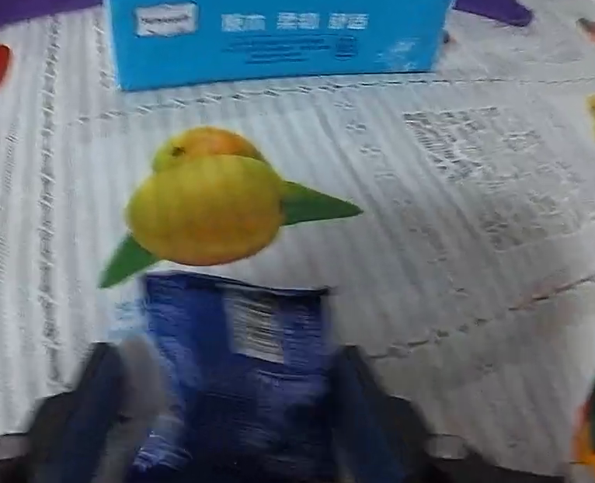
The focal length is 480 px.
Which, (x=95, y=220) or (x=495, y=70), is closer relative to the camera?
(x=95, y=220)

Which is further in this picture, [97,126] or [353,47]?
[353,47]

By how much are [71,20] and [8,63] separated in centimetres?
4.6

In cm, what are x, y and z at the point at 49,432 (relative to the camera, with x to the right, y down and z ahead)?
(-4.4, 3.6, 7.4)

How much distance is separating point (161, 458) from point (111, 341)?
0.039 m

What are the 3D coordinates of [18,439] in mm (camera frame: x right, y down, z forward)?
(-49, 37, 70)

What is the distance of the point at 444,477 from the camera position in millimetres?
75

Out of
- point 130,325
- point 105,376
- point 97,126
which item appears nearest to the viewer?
point 105,376

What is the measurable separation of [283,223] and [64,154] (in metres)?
0.086

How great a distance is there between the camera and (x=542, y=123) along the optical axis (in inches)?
8.77

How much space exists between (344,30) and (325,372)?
5.85 inches

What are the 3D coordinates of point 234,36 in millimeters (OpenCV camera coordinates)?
(-24, -83, 181)

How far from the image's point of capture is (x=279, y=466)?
0.104m

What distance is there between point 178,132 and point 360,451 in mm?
133

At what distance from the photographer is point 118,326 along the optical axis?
0.125 m

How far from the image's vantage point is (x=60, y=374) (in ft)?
0.373

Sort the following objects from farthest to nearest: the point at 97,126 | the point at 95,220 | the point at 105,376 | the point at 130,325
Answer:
the point at 97,126
the point at 95,220
the point at 130,325
the point at 105,376

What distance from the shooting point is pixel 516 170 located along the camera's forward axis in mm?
193

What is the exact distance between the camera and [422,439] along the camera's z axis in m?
0.085

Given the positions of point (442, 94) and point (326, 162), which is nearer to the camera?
point (326, 162)

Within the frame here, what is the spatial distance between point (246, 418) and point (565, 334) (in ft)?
0.384

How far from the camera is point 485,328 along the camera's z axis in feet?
0.473

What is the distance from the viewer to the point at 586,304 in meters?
0.157
